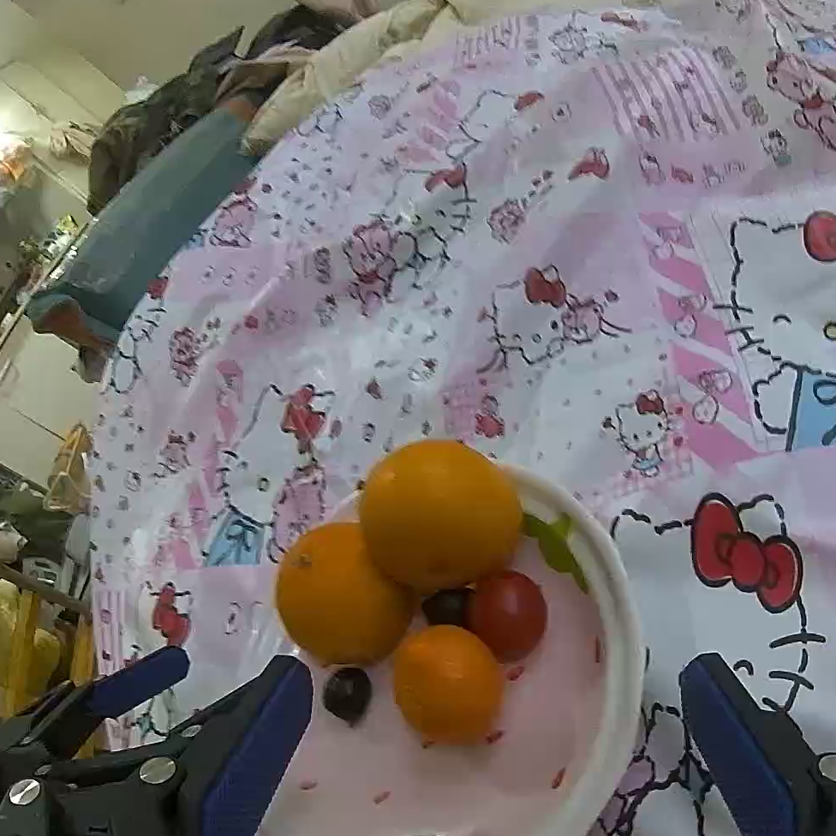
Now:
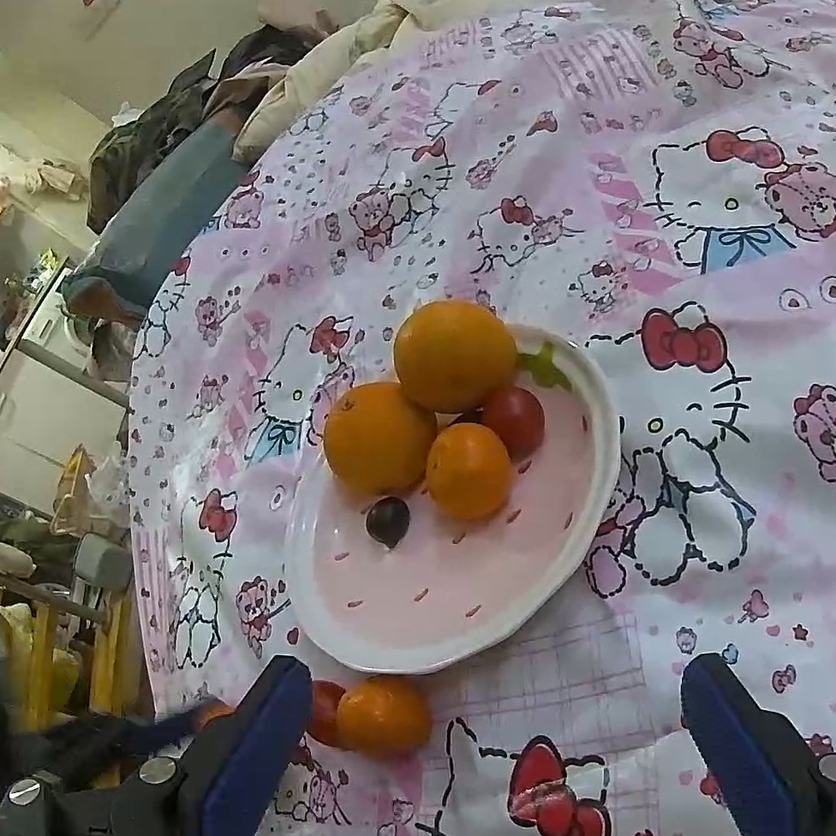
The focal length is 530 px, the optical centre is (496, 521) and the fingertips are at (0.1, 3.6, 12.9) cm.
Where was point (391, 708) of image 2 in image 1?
out of view
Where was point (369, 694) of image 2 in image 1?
out of view
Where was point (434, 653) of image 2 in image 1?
out of view
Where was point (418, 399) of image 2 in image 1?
[391, 573]
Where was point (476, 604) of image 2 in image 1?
[442, 835]
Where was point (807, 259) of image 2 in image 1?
out of view
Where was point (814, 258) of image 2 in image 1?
out of view
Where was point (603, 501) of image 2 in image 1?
[609, 777]
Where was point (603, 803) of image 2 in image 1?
out of view
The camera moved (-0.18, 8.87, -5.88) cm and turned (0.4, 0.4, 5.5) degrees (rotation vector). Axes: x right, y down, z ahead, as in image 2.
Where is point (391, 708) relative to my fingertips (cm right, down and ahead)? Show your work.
Match in image 1: out of view, so can't triangulate
Depth by eye ≈ 21.6 cm
Right of the camera ≈ -4.5 cm
Down from the camera ≈ 8.1 cm
From the fingertips = (right, down, depth) - fingertips = (-4.5, 8.1, 21.6) - (0.1, 3.6, 12.9) = (-4.6, 4.5, 8.7) cm
Would the fingertips close on that exact spot? no
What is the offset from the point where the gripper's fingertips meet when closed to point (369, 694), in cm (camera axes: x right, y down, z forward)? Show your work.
Match in image 1: out of view, so can't triangulate
Depth by eye ≈ 21.8 cm
Right of the camera ≈ -5.5 cm
Down from the camera ≈ 7.6 cm
From the fingertips = (right, down, depth) - fingertips = (-5.5, 7.6, 21.8) - (0.1, 3.6, 12.9) = (-5.6, 4.0, 8.9) cm
Would the fingertips close on that exact spot? no
